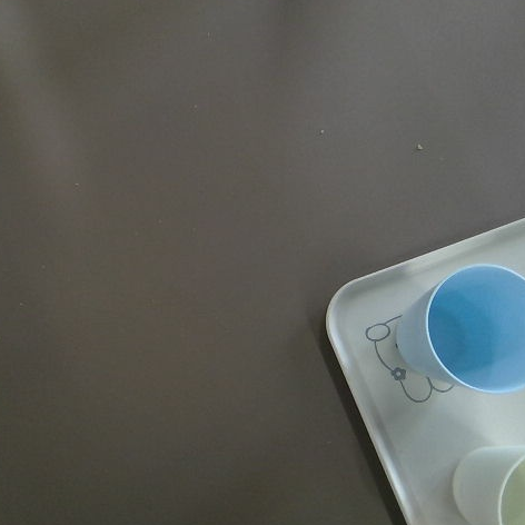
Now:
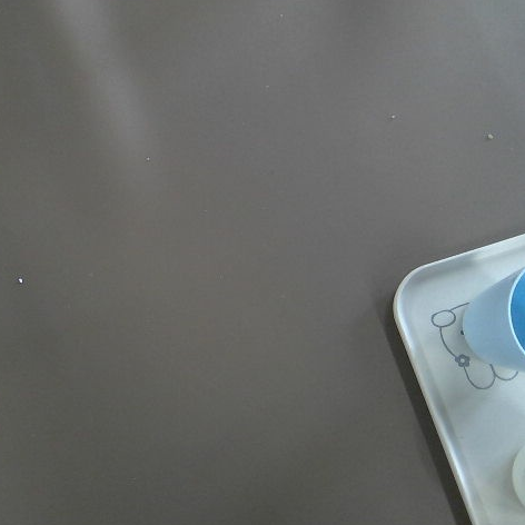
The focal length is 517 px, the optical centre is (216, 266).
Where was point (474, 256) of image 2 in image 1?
[405, 268]
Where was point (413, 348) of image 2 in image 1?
[347, 364]
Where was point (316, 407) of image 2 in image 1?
[252, 429]
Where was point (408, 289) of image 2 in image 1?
[341, 304]
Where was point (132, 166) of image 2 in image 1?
[61, 192]
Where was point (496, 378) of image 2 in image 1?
[433, 390]
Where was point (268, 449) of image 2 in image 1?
[205, 475]
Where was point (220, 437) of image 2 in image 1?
[156, 465]
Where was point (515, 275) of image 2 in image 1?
[435, 287]
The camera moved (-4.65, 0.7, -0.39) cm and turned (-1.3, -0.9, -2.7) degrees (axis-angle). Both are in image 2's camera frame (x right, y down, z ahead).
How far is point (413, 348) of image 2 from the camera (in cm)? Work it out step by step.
In image 1: (347, 364)
Lens distortion: small
Corrected for the turn = (347, 364) rotated by (1.3, 0.9, 2.7) degrees = (351, 359)
Shift in x = 351 − 413 = -62 px
Pixels from centre = 351 − 216 = 135 px
Depth = (focal length × move right − pixels from centre × move ahead) / shift = (517 × (-4.65) − 135 × (-0.39)) / (-62) = (-2404.05 − (-52.65)) / (-62) = -2351.4 / (-62) = 37.9 cm
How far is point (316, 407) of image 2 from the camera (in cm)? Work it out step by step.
In image 1: (252, 429)
Lens distortion: small
Corrected for the turn = (252, 429) rotated by (1.3, 0.9, 2.7) degrees = (252, 418)
Shift in x = 252 − 316 = -64 px
Pixels from centre = 252 − 216 = 36 px
Depth = (focal length × move right − pixels from centre × move ahead) / shift = (517 × (-4.65) − 36 × (-0.39)) / (-64) = (-2404.05 − (-14.04)) / (-64) = -2390.01 / (-64) = 37.3 cm
